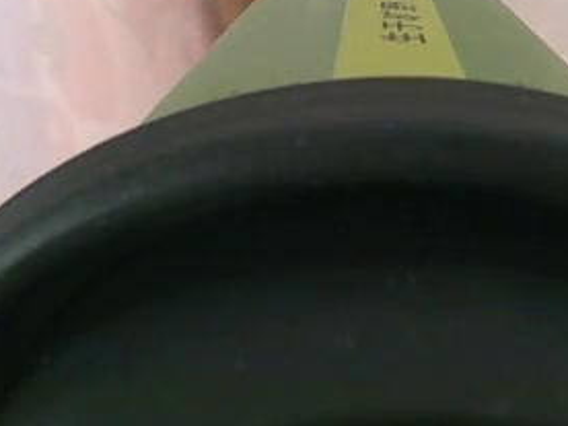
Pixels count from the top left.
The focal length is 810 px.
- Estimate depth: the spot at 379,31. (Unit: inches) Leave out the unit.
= 3.5
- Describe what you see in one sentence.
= A close-up shows the rounded black rim of an object with a green body and a yellow-green band bearing dark writing, against a pale pinkish background.
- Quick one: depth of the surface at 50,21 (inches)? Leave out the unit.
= 12.0
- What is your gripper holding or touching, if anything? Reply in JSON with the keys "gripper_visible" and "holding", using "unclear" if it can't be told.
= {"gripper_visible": false, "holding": "unclear"}
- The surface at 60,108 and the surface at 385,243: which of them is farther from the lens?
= surface at 60,108
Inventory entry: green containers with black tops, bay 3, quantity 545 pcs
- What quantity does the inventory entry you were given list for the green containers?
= The entry lists 545 pcs.
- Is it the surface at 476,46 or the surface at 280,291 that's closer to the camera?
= surface at 280,291
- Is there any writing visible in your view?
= Yes, there is dark writing near the top of the view.
